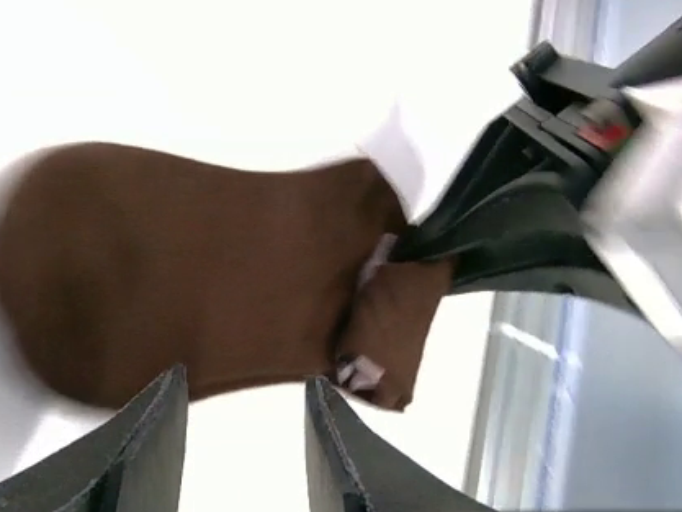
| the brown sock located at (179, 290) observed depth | 216mm |
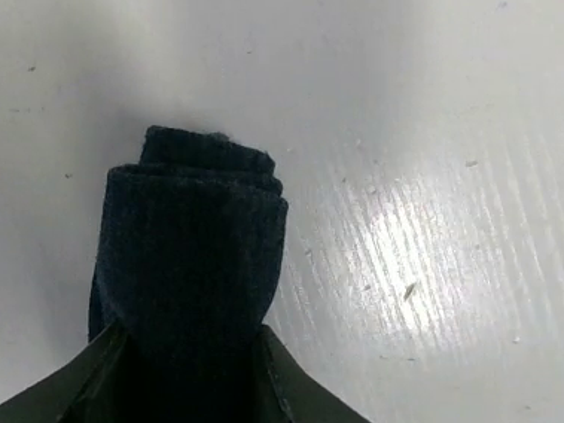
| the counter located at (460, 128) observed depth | 164mm |
